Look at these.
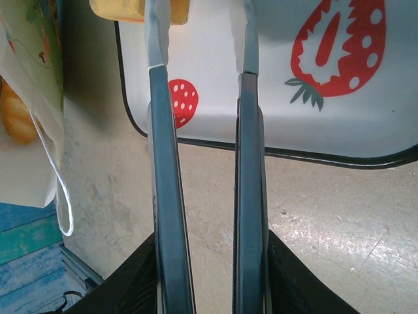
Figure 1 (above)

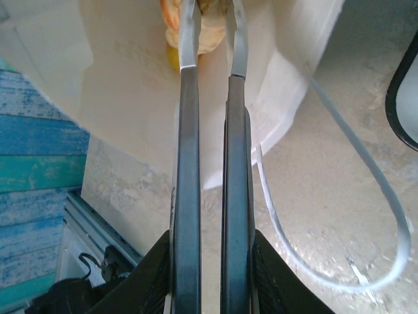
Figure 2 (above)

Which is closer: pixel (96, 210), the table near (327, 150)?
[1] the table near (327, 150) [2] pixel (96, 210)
[1]
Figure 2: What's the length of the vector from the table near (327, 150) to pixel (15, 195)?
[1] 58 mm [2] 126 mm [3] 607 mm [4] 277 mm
[3]
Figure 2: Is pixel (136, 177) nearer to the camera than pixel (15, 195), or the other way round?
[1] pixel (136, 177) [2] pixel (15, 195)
[1]
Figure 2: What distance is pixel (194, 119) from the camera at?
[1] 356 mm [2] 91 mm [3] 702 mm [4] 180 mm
[2]
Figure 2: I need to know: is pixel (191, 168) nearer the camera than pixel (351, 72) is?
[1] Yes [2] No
[1]
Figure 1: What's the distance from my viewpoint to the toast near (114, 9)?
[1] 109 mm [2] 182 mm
[2]
